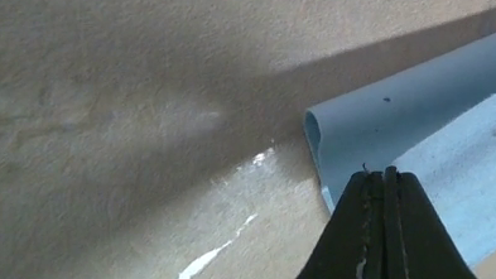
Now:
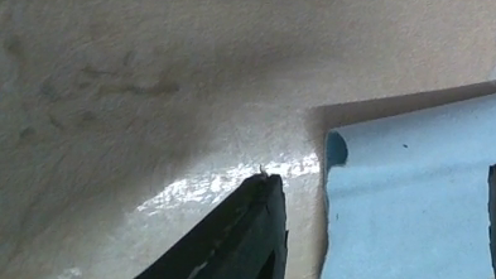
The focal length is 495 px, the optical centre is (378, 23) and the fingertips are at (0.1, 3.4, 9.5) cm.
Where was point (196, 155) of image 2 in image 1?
[154, 182]
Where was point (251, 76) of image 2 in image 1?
[199, 84]
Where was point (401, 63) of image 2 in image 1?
[376, 34]
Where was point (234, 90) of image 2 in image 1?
[181, 104]
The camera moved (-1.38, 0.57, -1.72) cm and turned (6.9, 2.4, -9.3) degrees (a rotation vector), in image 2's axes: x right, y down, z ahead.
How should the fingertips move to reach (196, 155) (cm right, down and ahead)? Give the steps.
In image 1: (154, 182)
Lens distortion: small
With the camera's turn undone = (154, 182) rotated by (-6.9, -2.4, 9.3) degrees = (89, 211)
Disparity in x = 89 - 196 = -107 px
Pixels from centre = 89 - 378 = -289 px
Depth = (focal length × move right - pixels from centre × move ahead) / disparity = (495 × (-1.38) - (-289) × (-1.72)) / (-107) = (-683.1 - 497.08) / (-107) = -1180.18 / (-107) = 11.0 cm
Right of the camera = (x - centre x) × depth / focal length = (196 - 378) × 11.0 / 495 = -4.0 cm
Down from the camera = (y - centre y) × depth / focal length = (155 - 23) × 11.0 / 495 = 2.9 cm
Offset = (right, down, depth) - fingertips = (-4.0, 2.9, 11.0) - (0.1, 3.4, 9.5) = (-4.1, -0.5, 1.5) cm
Would closing now pinch that exact spot? maybe
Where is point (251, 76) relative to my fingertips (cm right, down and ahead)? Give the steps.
In image 1: (199, 84)
Lens distortion: small
With the camera's turn undone = (199, 84) rotated by (-6.9, -2.4, 9.3) degrees = (159, 114)
Disparity in x = 159 - 251 = -92 px
Pixels from centre = 159 - 378 = -219 px
Depth = (focal length × move right - pixels from centre × move ahead) / disparity = (495 × (-1.38) - (-219) × (-1.72)) / (-92) = (-683.1 - 376.68) / (-92) = -1059.78 / (-92) = 11.5 cm
Right of the camera = (x - centre x) × depth / focal length = (251 - 378) × 11.5 / 495 = -3.0 cm
Down from the camera = (y - centre y) × depth / focal length = (76 - 23) × 11.5 / 495 = 1.2 cm
Offset = (right, down, depth) - fingertips = (-3.0, 1.2, 11.5) - (0.1, 3.4, 9.5) = (-3.1, -2.2, 2.0) cm
Would closing now pinch that exact spot? no
